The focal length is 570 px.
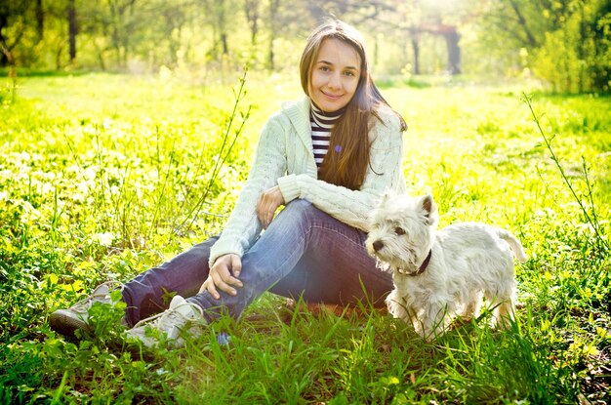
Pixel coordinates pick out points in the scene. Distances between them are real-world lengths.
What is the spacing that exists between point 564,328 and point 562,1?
20.0 meters

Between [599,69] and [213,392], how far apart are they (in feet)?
52.7

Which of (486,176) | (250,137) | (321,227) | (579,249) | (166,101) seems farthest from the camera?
(166,101)

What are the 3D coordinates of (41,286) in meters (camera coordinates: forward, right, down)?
(3.35, -1.54, 0.49)

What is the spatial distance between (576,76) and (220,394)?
16.6 meters

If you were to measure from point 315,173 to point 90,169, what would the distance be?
2.34 meters

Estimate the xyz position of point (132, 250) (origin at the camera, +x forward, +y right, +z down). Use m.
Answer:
(4.26, -1.29, 0.36)

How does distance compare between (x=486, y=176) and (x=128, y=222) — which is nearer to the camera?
(x=128, y=222)

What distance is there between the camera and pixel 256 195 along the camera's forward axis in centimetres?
349

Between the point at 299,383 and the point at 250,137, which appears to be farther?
the point at 250,137

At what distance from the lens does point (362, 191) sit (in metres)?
3.40

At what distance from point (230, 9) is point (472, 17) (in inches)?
690

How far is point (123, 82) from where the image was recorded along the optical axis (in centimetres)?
2275

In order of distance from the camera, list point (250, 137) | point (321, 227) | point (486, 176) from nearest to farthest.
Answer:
point (321, 227), point (486, 176), point (250, 137)

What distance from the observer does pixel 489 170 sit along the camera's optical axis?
7.57m

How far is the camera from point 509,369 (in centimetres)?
242

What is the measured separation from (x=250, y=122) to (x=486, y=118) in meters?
4.94

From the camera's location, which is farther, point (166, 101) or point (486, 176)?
point (166, 101)

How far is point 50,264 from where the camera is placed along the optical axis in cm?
375

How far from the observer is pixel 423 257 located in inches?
116

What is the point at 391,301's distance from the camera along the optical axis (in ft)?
10.5

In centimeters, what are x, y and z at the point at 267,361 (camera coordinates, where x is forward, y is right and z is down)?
(259, -17, 72)

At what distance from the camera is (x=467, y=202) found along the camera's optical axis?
18.0ft
